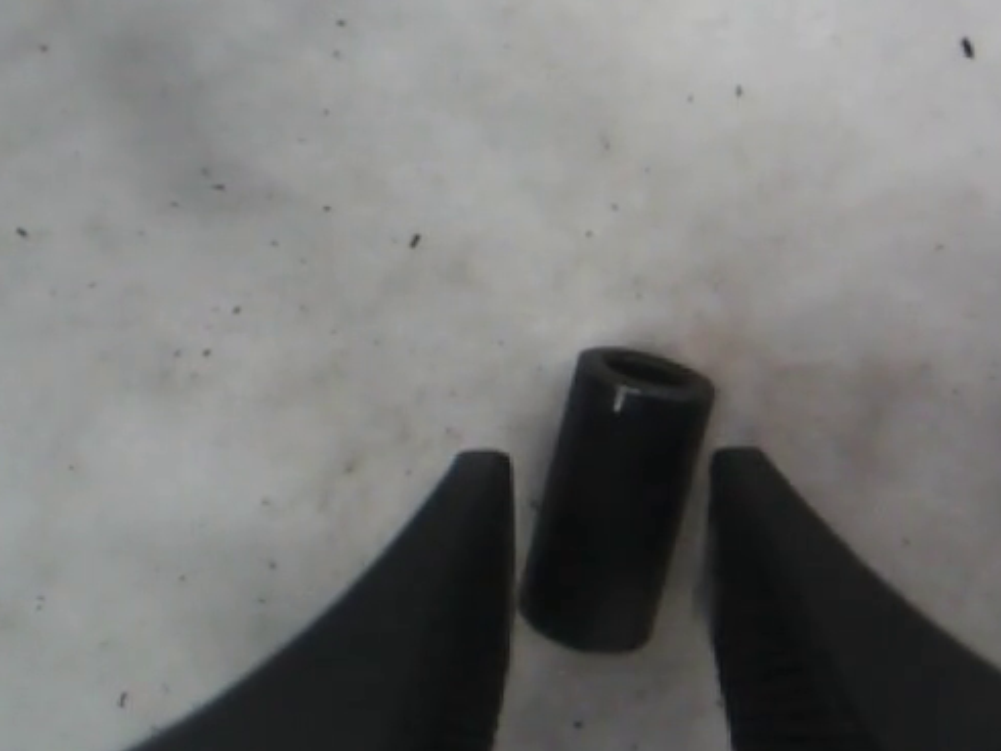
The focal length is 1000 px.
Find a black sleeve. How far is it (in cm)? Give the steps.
Pixel: (617, 504)
Endpoints: (573, 647), (652, 354)
Apparent size = √((652 − 573)² + (647 − 354)²) = 303 px
Actual size ≈ 3.7 cm
Distance from the camera = focal length × actual size ÷ apparent size = 1000 × 3.7 ÷ 303 = 12.2 cm
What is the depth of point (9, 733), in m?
0.144
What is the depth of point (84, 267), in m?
0.136
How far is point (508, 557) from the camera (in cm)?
10.9
